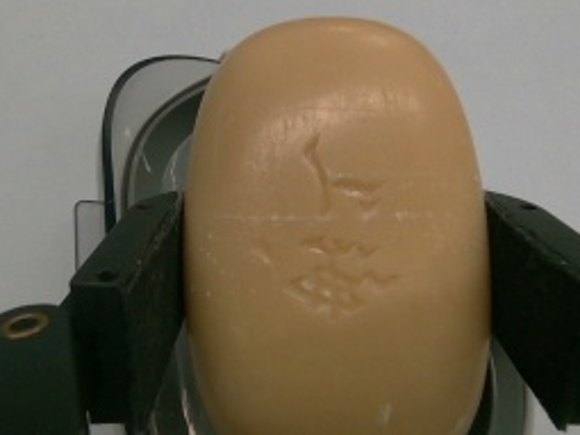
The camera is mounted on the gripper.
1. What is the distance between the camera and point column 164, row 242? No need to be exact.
The depth is 3 in.
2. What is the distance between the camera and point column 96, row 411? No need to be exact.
The depth is 3 in.
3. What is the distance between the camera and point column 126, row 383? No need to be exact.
The depth is 3 in.
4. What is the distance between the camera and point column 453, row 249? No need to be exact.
The depth is 3 in.
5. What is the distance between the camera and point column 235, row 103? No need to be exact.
The depth is 3 in.
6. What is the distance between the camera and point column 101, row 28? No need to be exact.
The depth is 8 in.
